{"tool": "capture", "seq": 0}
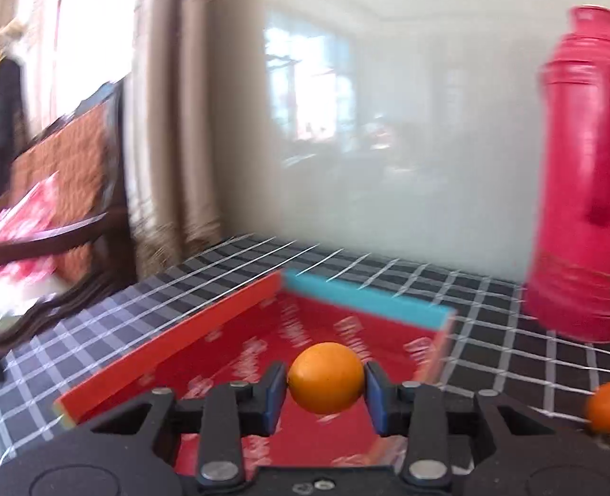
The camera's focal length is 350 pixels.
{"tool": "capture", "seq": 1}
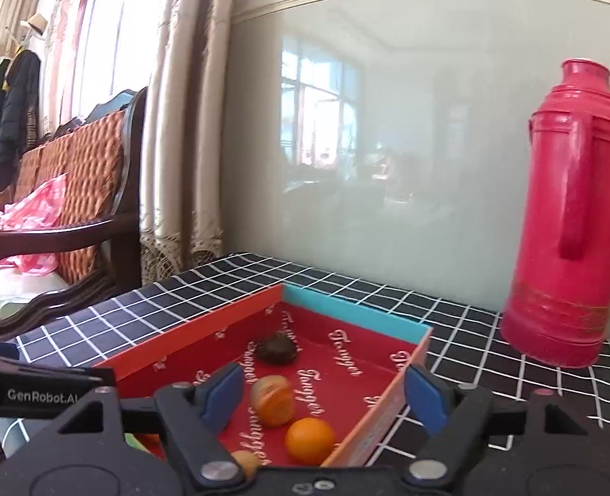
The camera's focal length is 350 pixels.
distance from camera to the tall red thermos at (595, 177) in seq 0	22.5 cm
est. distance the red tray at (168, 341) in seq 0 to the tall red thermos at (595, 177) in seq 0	37.2 cm
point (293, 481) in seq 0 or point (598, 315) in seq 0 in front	Point (293, 481) in seq 0
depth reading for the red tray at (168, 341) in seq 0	23.4 cm
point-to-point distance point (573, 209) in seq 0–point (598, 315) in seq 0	11.2 cm
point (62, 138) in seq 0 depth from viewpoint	91.9 cm
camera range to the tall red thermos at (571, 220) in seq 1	26.6 cm
